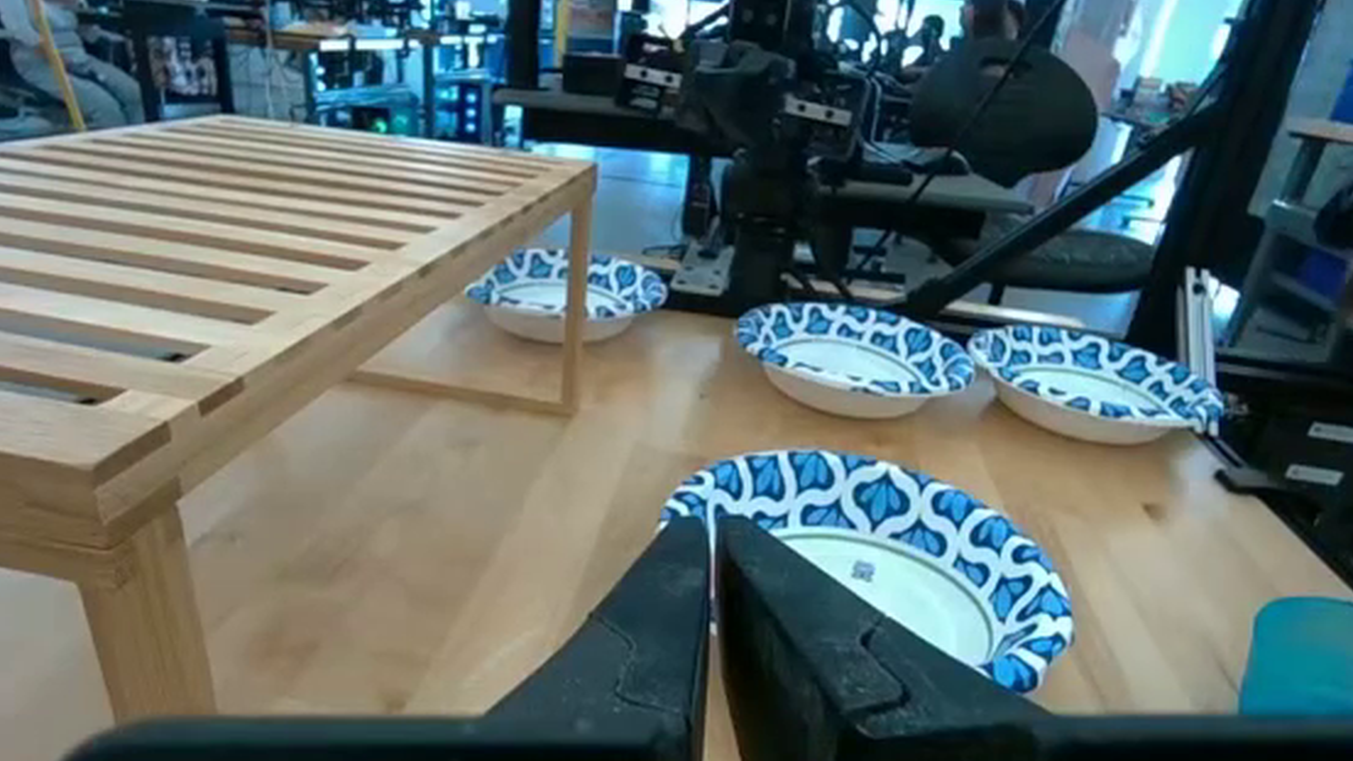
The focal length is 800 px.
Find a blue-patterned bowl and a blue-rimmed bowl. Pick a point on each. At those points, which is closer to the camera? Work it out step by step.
Blue-patterned bowl: at (926, 554), depth ≈ 40.7 cm
Blue-rimmed bowl: at (850, 382), depth ≈ 57.5 cm
Depths: 40.7 < 57.5
Closer: blue-patterned bowl
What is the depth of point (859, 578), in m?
0.400
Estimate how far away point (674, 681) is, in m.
0.062
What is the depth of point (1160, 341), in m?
0.700
